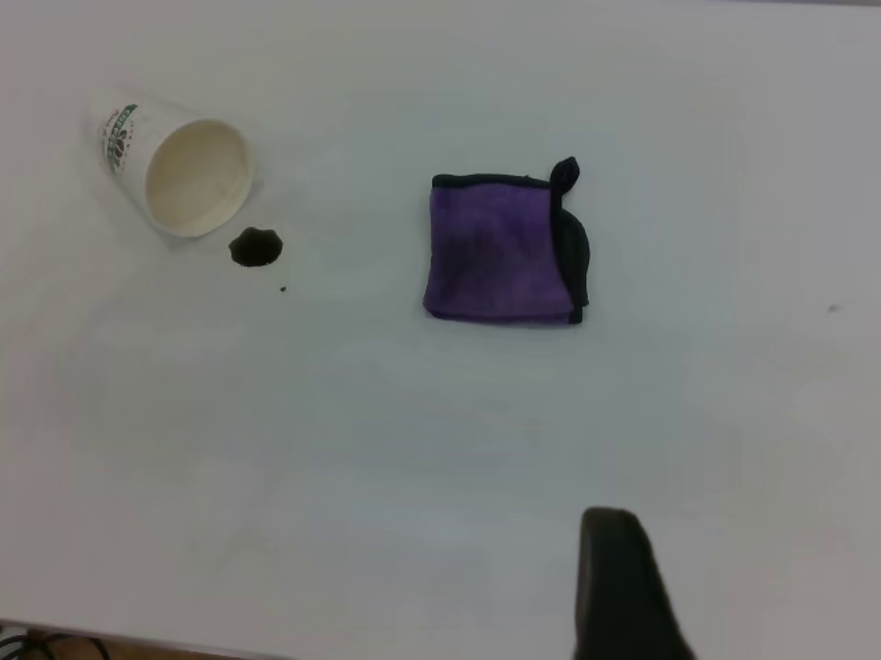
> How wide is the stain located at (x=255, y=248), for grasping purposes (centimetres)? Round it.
approx. 4 centimetres
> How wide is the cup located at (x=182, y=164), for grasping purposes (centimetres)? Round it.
approx. 8 centimetres
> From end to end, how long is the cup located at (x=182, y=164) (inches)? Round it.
approx. 4 inches
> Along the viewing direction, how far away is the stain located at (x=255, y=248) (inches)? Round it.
approx. 24 inches
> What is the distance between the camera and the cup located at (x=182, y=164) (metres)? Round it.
approx. 0.62 metres
